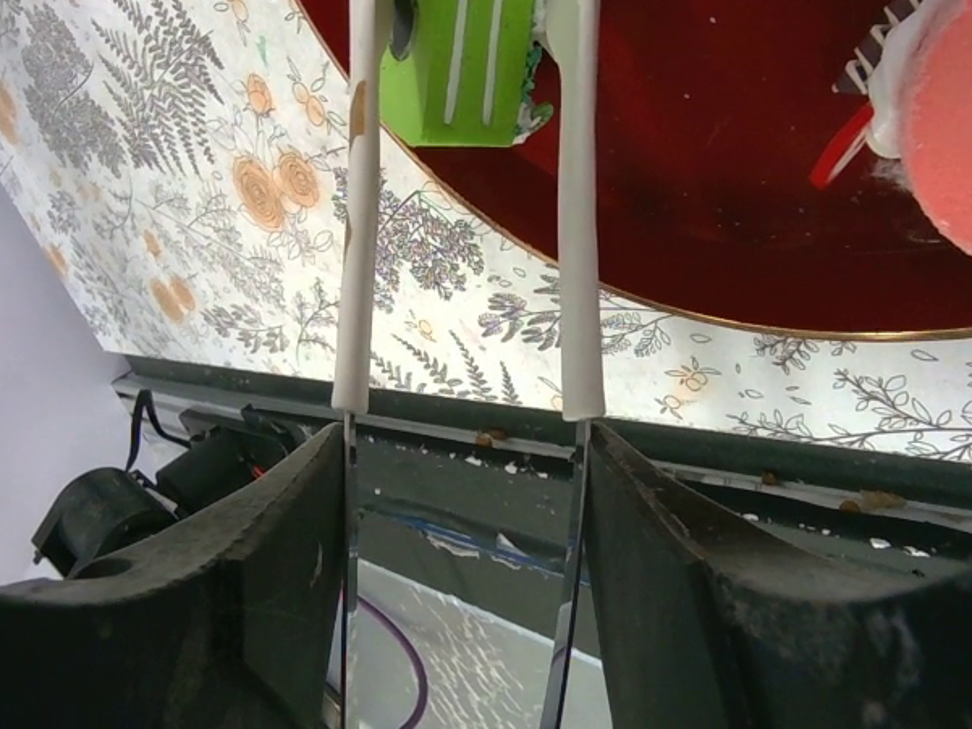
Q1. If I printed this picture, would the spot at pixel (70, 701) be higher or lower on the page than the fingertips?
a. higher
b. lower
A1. b. lower

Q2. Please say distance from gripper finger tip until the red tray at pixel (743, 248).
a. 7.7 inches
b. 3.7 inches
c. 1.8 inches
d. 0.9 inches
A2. b. 3.7 inches

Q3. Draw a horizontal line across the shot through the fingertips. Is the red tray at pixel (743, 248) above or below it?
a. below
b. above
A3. b. above

